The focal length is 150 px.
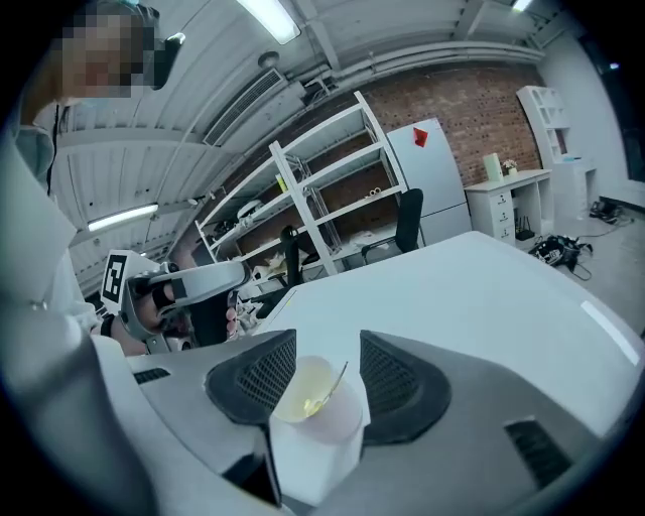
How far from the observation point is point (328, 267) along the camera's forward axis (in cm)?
173.5

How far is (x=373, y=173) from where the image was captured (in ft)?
5.814

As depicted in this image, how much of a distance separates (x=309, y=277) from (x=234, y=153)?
2.631 metres

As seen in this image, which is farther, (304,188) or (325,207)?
(325,207)

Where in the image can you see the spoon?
(331,391)

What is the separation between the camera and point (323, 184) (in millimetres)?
1958

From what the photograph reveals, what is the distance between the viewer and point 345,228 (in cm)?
216.1

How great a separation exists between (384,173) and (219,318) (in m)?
2.137

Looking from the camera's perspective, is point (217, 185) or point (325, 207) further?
point (217, 185)

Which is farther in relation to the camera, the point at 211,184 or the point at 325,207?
the point at 211,184

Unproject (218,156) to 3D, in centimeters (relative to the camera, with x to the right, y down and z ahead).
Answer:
(-193.5, -183.9, 216.1)

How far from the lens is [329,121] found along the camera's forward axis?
1.159 metres

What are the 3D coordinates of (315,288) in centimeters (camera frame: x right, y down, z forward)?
(-3.1, 12.7, 59.6)

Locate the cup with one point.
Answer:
(338, 417)

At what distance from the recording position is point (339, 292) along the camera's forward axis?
0.497 meters

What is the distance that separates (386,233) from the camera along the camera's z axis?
160.1cm

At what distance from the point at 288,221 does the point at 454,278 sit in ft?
7.784

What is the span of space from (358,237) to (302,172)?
1200mm

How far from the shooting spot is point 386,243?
4.208 ft
